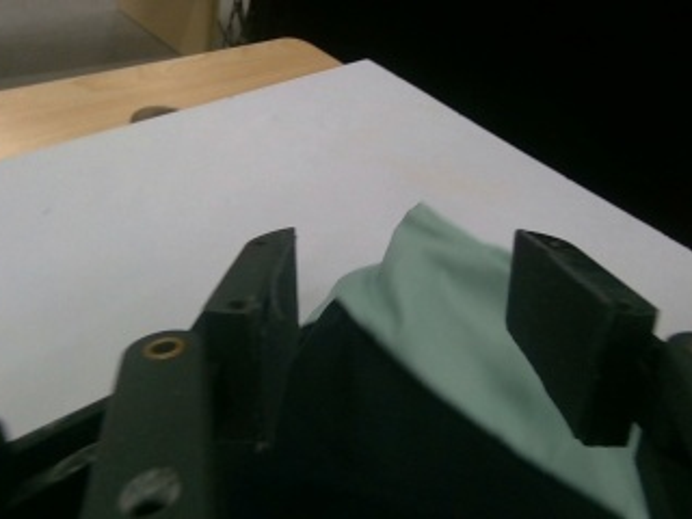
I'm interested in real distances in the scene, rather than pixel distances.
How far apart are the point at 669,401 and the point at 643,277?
35.1 cm

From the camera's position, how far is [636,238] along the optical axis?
399 mm

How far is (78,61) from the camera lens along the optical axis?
5.321ft

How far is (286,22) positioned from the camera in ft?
4.194

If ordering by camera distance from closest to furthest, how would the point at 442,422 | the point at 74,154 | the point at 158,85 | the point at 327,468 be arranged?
the point at 327,468, the point at 442,422, the point at 74,154, the point at 158,85

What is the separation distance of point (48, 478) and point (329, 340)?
183mm

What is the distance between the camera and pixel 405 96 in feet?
1.561

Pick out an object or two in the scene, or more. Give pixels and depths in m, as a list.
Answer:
- garment [440,325]: 0.266 m

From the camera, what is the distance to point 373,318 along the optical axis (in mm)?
258

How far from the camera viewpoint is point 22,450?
62mm

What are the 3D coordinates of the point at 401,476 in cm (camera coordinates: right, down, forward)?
(2.4, 9.6, 20.5)

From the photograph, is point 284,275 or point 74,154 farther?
point 74,154

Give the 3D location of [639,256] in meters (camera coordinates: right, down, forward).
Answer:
(0.243, -0.003, 0.382)

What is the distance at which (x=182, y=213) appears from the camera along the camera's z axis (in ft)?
0.921

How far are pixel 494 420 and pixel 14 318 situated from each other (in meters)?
0.227

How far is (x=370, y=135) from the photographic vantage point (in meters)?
0.403

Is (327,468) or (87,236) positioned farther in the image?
(87,236)

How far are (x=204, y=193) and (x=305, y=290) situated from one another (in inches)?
3.75
